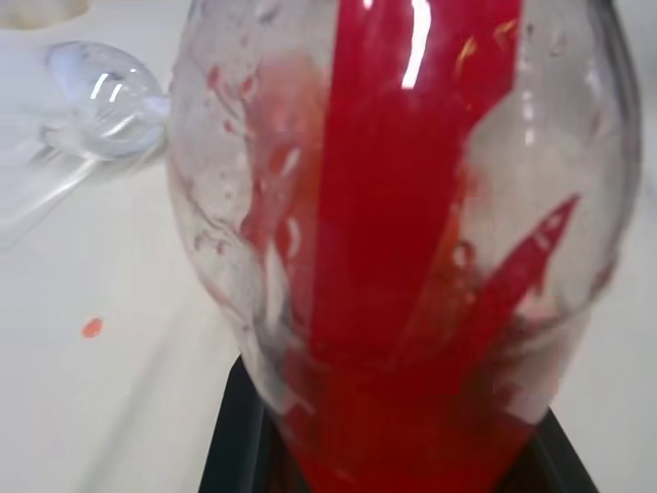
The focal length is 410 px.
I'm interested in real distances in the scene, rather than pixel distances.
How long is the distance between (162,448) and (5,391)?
0.08 metres

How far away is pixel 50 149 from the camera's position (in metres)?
0.29

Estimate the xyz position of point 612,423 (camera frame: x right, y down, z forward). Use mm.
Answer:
(94, 58, 132)

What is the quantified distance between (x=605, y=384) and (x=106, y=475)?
0.580 feet

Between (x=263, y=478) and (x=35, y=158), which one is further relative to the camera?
(x=35, y=158)

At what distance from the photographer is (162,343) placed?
17.1 centimetres

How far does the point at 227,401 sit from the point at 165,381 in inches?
4.16

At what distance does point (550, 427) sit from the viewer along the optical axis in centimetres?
6.6

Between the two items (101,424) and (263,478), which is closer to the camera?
(263,478)

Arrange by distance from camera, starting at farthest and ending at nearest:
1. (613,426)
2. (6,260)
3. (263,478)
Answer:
(6,260)
(613,426)
(263,478)

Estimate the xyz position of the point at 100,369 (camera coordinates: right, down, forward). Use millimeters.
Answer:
(-94, 50, 165)

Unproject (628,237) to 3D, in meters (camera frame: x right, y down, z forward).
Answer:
(0.136, -0.005, 0.180)

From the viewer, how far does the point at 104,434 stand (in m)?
0.15

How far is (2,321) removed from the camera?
18.8 cm

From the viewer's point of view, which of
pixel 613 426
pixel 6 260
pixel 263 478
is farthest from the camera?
pixel 6 260

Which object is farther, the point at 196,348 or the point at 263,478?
the point at 196,348

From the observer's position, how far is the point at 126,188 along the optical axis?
0.25 m

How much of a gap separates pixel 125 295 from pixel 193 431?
80 millimetres

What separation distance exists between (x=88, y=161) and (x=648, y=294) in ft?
1.06

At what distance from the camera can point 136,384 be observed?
0.522 feet

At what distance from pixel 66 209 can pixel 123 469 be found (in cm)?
17.1

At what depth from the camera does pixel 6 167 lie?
28.2 centimetres

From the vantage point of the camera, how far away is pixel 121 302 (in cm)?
18.8
